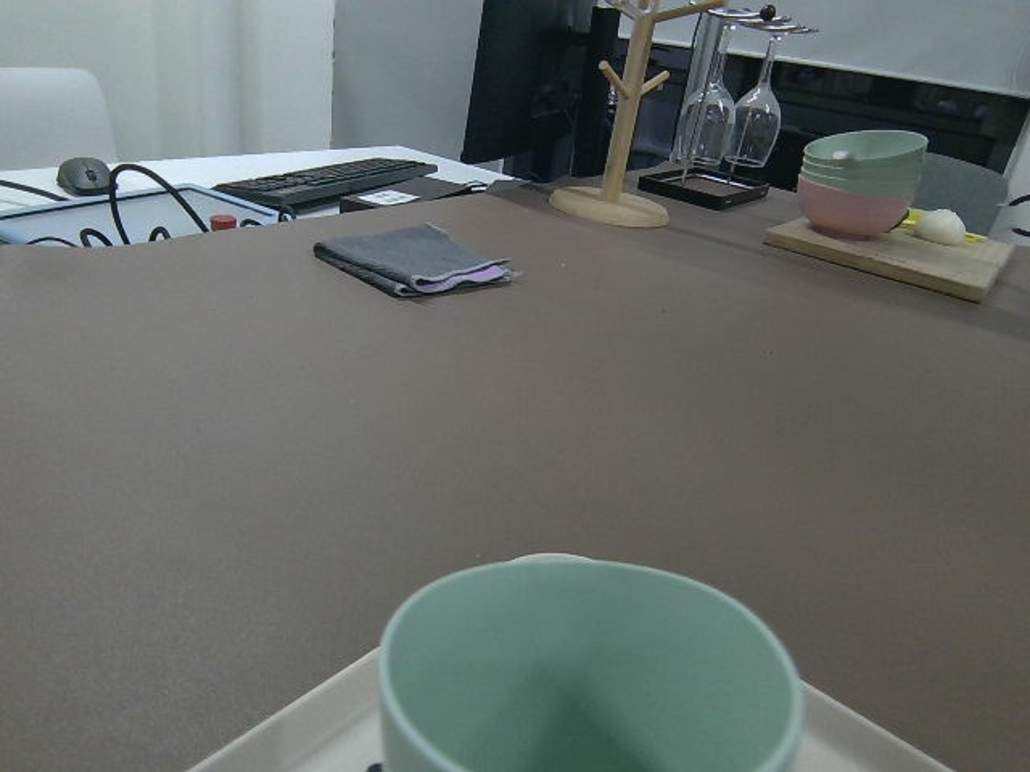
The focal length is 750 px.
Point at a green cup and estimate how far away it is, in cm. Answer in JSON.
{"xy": [573, 666], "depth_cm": 17.1}
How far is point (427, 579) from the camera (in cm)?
28.7
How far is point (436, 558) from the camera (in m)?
0.299
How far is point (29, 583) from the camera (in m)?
0.258
